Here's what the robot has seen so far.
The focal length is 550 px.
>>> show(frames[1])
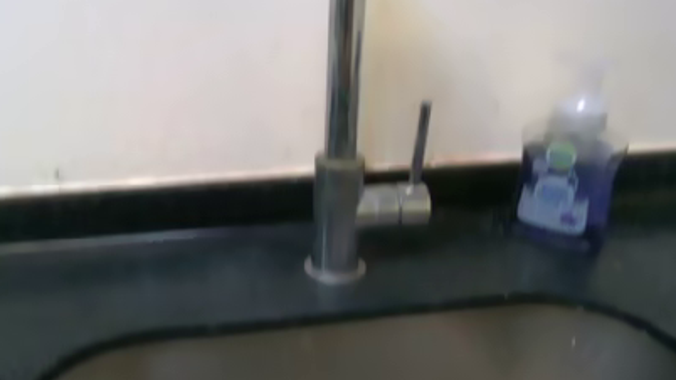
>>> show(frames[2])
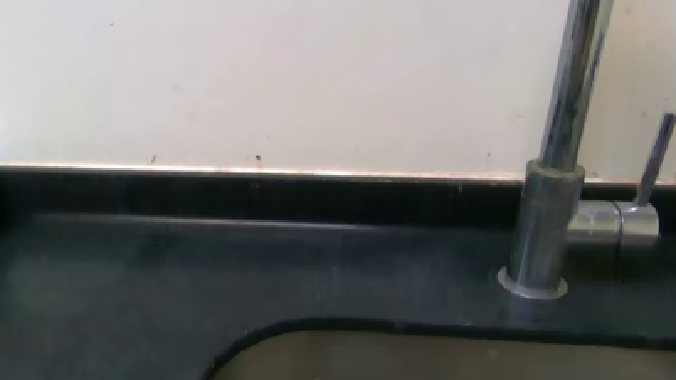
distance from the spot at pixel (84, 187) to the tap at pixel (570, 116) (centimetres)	43.7
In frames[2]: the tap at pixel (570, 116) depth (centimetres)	39.7
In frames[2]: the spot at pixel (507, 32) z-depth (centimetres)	47.6
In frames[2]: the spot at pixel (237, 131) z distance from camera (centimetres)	51.8
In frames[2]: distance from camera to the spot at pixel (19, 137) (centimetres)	53.3
